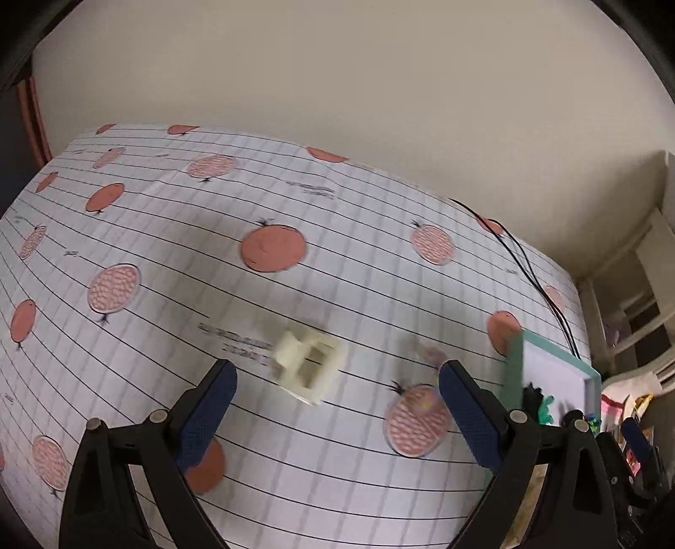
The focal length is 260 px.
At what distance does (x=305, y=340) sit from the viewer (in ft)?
0.640

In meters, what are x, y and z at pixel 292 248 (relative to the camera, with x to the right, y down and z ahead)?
(-0.046, -0.043, 0.262)

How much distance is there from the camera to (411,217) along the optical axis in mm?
331

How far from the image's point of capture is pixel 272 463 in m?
0.160

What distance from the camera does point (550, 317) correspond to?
12.00 inches

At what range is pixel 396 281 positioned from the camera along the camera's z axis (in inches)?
10.61

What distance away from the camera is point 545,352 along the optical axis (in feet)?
0.815

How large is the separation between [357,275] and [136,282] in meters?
0.230

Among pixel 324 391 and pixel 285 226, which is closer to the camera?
pixel 324 391

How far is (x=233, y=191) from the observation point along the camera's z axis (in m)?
0.289

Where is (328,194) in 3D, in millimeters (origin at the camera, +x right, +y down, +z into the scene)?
(-11, -123, 316)

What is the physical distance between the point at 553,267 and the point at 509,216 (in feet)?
0.456

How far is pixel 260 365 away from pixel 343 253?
0.467ft

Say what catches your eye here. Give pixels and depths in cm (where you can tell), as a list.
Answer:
- clip (310,370): 18.6 cm
- bench (652,264)

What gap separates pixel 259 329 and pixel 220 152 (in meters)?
0.293

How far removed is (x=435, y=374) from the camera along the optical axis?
0.737ft

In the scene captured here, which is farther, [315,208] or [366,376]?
[315,208]

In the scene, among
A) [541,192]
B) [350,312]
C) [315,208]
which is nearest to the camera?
[350,312]
